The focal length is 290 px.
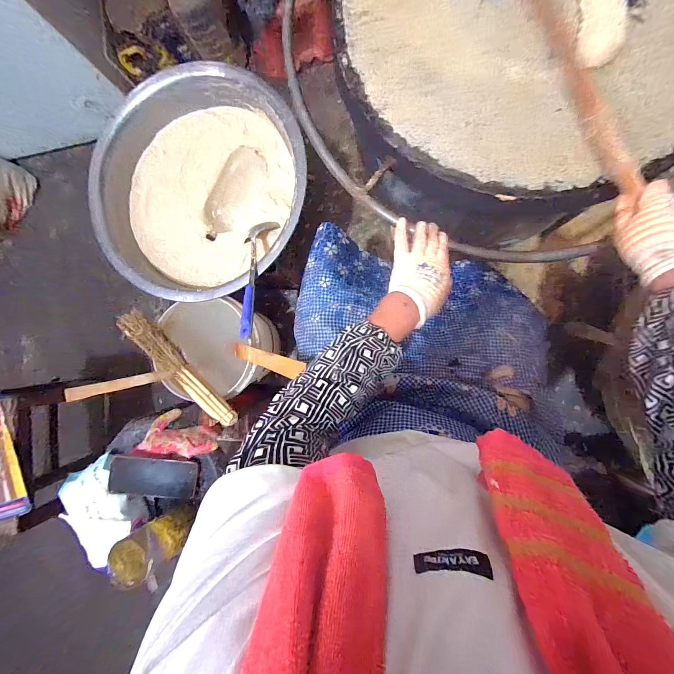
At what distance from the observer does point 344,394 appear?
1.158 ft

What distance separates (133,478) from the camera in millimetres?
586

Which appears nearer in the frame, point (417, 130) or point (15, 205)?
point (417, 130)

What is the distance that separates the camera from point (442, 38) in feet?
1.472

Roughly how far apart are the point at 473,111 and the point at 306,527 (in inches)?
22.80

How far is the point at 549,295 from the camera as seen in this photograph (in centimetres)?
93.4

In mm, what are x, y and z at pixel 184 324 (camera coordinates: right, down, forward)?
(-373, -31, 716)

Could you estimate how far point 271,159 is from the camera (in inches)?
28.96

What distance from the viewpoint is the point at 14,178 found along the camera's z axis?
1.146 m

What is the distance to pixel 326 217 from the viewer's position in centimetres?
104.4

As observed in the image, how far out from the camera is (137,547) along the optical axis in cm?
59.3

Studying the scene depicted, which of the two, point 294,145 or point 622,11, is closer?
point 622,11

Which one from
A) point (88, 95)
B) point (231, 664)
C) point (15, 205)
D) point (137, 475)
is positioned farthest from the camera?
point (15, 205)

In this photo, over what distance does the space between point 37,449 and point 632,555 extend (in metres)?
1.408

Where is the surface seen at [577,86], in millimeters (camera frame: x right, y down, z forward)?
(342, -357, 417)

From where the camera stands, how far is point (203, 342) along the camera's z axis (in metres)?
0.734

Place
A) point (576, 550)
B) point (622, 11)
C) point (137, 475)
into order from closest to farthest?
point (576, 550) → point (622, 11) → point (137, 475)

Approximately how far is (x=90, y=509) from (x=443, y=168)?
2.891 feet

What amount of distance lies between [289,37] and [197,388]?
688 millimetres

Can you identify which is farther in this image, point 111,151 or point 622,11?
point 111,151

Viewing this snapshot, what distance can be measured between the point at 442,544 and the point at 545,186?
496 millimetres

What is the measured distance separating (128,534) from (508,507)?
713mm

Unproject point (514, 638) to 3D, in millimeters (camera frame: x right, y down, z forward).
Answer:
(97, 164, 159)
